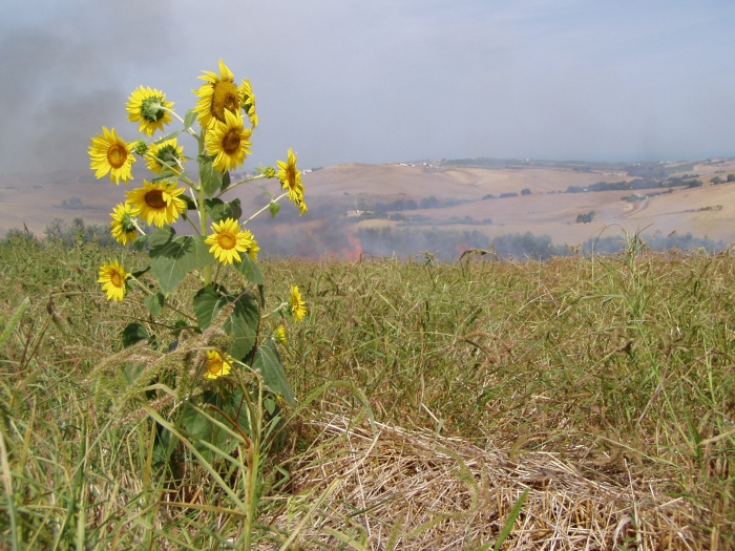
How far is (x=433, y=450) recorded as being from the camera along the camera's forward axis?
5.78 ft

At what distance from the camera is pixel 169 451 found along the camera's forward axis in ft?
4.17

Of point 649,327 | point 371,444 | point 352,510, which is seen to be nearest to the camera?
point 352,510

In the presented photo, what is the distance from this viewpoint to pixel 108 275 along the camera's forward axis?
1796 millimetres

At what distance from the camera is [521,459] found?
1753 mm

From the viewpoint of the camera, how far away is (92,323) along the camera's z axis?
260 cm

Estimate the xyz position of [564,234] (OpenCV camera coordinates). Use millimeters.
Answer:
(4260, -886, 12453)

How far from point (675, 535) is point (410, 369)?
93cm

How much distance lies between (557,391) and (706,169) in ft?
65.8

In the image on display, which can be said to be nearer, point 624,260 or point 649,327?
point 649,327

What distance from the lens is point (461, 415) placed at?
2.00 metres

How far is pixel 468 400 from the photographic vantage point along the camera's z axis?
6.72ft

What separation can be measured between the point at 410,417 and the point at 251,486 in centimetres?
104

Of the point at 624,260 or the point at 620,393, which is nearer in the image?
the point at 620,393

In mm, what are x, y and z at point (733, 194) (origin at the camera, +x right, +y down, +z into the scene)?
(7560, -1670, 11891)

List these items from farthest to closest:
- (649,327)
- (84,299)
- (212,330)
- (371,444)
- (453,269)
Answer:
(453,269) > (84,299) > (649,327) > (371,444) > (212,330)

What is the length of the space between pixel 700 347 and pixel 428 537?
121cm

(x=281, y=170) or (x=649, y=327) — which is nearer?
(x=281, y=170)

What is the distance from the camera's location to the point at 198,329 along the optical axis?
167cm

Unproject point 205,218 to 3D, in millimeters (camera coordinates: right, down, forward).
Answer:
(-473, -165, 1678)

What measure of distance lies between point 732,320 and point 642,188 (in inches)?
612

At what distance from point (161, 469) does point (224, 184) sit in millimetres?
837

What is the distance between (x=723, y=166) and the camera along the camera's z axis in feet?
63.3
